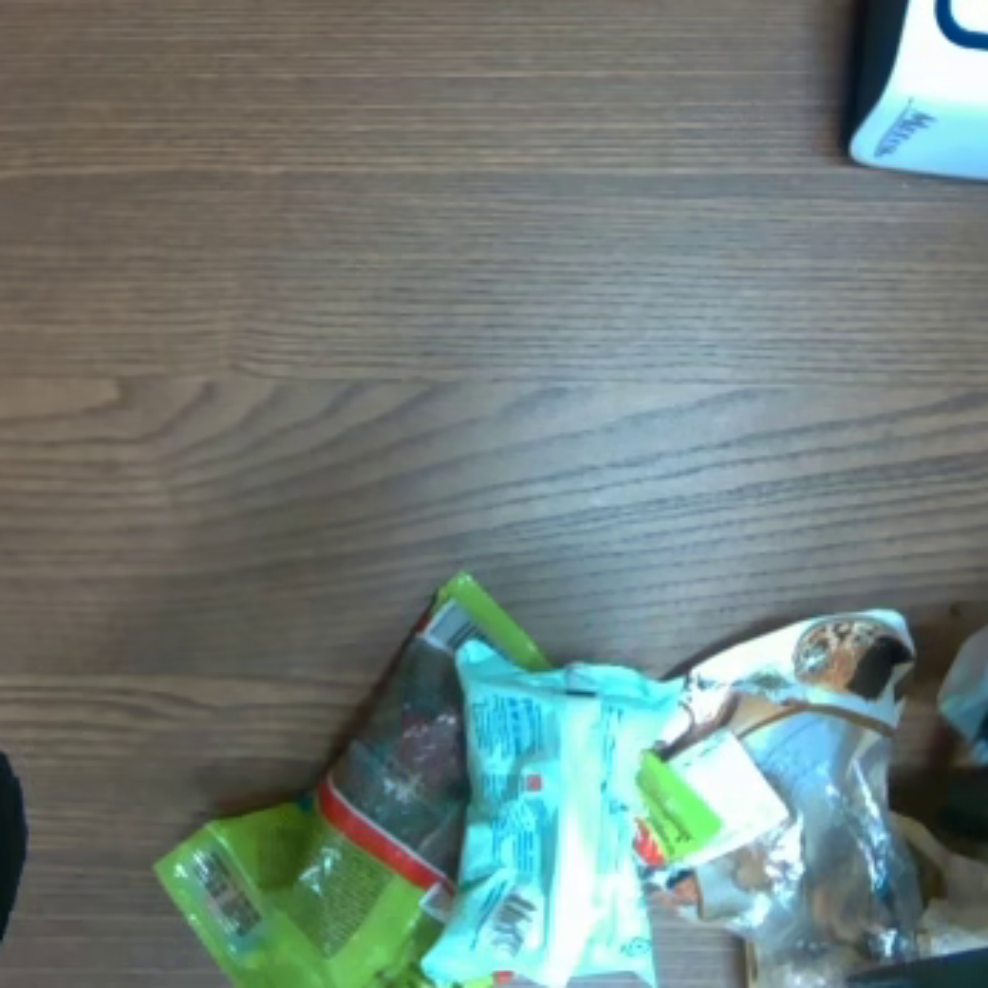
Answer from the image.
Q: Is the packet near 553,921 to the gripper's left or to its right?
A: right
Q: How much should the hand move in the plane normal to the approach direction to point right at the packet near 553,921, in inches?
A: right: 0.8 in, down: 8.0 in
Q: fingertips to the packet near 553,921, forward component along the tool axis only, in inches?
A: ~5.8 in
